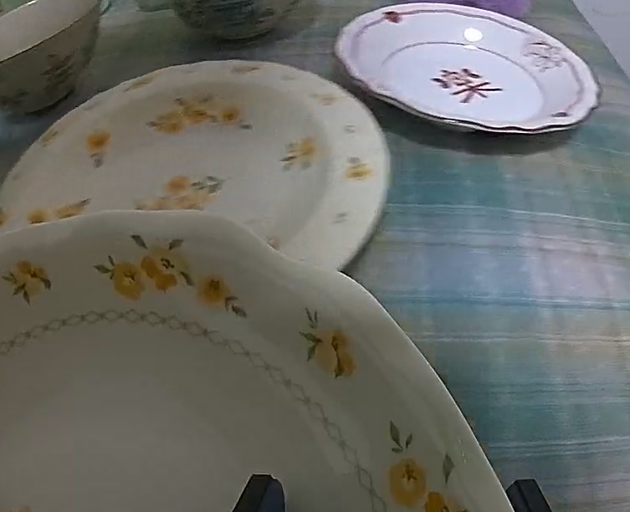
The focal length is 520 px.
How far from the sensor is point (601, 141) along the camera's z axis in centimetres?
30.9

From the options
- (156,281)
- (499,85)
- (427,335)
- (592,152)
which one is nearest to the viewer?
(156,281)

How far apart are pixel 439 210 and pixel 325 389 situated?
16.7cm

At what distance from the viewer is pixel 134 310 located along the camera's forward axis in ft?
0.458

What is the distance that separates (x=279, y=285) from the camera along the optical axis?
0.124 metres

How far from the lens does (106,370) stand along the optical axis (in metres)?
0.138

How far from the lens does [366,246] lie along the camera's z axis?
0.247 metres

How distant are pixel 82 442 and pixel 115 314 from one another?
0.123ft

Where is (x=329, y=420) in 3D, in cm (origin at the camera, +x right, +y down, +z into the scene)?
(0.3, 3.8, 11.7)

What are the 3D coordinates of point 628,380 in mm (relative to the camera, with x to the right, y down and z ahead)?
(141, 52, 196)

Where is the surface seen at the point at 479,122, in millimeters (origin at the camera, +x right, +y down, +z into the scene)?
(85, -74, 260)

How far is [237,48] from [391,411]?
0.352 metres

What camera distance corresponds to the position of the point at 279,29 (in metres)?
0.406

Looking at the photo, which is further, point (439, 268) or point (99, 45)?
point (99, 45)

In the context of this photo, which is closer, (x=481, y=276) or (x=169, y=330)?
(x=169, y=330)

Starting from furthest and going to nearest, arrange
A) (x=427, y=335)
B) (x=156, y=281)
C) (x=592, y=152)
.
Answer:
(x=592, y=152), (x=427, y=335), (x=156, y=281)

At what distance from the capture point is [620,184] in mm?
281

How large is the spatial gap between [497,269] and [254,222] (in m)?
0.118

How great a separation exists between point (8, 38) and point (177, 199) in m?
0.254

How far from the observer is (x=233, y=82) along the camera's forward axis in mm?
292

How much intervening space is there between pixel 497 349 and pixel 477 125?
0.123 m

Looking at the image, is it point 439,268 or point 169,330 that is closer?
point 169,330

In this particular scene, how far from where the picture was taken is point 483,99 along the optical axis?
1.063ft
